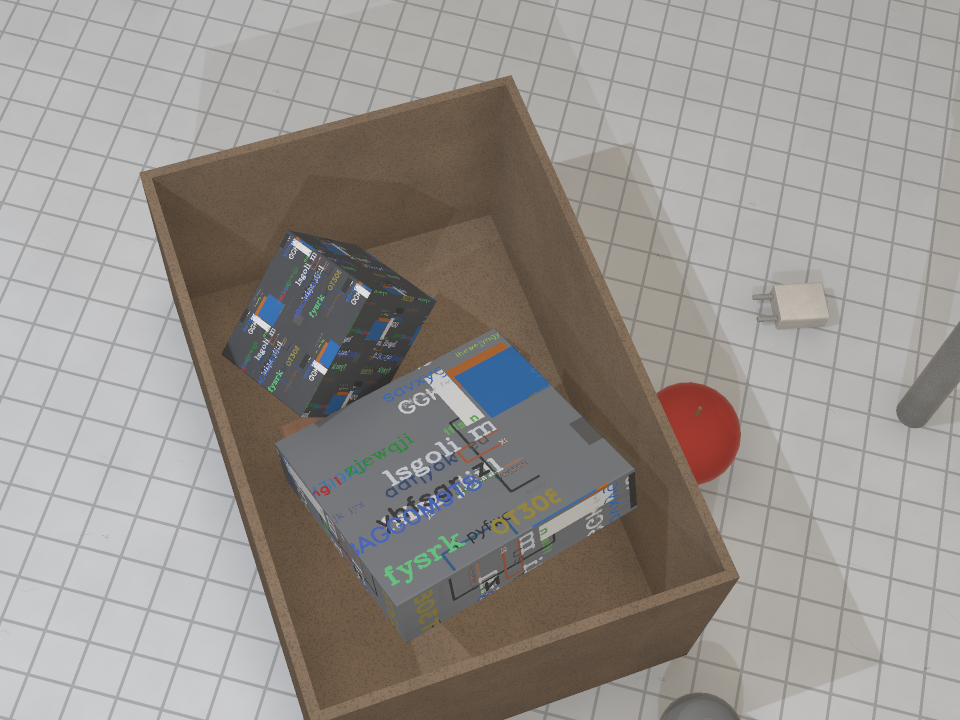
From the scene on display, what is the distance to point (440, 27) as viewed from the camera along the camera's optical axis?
1.24 m

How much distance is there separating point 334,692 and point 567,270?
32.3cm

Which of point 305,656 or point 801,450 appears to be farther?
point 801,450

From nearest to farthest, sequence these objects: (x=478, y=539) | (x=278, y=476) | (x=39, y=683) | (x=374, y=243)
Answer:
(x=478, y=539) < (x=39, y=683) < (x=278, y=476) < (x=374, y=243)

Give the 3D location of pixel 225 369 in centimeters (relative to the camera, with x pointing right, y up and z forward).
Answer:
(-18.8, -0.7, 108.5)

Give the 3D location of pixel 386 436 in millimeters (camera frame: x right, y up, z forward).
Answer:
(-59, -48, 927)

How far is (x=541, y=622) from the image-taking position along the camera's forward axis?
1013 millimetres

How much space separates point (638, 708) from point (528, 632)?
0.294ft

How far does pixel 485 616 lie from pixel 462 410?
6.48 inches

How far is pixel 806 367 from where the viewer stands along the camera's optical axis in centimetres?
111.7

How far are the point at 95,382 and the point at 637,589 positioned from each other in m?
0.42

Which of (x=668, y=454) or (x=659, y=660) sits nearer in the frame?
(x=668, y=454)

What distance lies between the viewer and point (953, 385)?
1034 mm

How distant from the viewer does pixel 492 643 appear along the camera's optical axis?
1.00 meters

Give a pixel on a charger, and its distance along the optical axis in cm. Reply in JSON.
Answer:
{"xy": [796, 305], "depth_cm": 111.9}

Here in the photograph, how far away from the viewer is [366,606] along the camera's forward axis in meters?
1.01

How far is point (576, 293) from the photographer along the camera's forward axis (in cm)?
99.1

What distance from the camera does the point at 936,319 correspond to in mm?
1142
